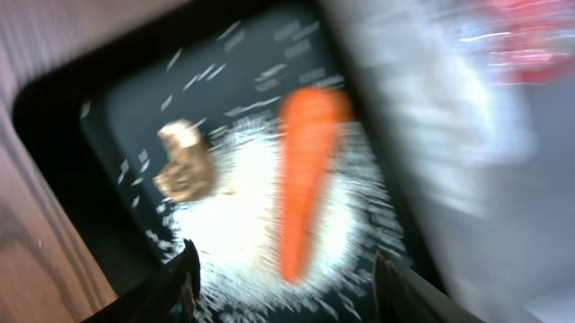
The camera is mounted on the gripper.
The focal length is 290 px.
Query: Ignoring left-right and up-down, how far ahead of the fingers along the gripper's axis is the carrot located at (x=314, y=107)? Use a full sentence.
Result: The approach depth from the fingertips to the carrot located at (x=314, y=107) is about 9.7 cm.
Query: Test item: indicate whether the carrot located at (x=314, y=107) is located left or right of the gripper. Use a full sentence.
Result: For alignment with the carrot located at (x=314, y=107), the direction of travel is right.
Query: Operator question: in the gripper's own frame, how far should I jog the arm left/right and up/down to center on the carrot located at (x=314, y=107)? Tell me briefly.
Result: Shift 1.6 cm right and 2.6 cm up.
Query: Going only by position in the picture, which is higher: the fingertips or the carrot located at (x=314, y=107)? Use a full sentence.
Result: In the picture, the carrot located at (x=314, y=107) appears higher than the fingertips.
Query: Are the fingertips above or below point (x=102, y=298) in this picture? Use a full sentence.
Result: In the picture, the fingertips are above point (x=102, y=298).
